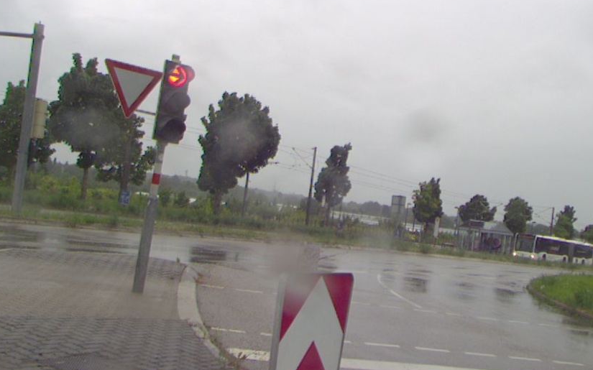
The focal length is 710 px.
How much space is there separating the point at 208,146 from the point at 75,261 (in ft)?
128

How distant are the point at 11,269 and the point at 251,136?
3907cm

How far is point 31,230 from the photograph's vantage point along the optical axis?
21122 millimetres

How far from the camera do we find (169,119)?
33.5ft

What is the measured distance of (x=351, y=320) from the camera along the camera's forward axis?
36.1ft

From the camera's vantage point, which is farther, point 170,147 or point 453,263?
point 453,263

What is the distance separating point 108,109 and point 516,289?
2947 cm

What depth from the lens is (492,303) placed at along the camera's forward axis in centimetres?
1739

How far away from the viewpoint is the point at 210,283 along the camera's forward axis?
13306 mm

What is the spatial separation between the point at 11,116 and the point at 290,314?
5247 centimetres

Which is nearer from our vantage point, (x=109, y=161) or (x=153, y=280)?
(x=153, y=280)

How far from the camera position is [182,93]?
33.7ft

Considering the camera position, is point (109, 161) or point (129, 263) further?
point (109, 161)

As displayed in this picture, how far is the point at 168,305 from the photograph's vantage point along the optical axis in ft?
32.5

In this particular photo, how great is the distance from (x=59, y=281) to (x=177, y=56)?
358cm

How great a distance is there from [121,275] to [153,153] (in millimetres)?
52369

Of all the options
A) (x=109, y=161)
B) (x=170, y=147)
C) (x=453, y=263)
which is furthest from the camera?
(x=109, y=161)

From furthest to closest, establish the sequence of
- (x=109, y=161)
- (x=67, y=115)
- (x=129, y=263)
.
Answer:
(x=109, y=161), (x=67, y=115), (x=129, y=263)

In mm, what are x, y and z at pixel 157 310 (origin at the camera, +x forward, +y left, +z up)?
(9293, 1778, -1563)

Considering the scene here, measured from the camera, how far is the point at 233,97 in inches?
1996

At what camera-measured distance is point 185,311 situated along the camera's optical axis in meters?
9.60

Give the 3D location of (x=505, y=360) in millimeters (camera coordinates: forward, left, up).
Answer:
(9291, -2818, -2274)

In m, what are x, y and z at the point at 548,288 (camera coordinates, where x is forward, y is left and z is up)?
(21.45, -7.85, -3.11)
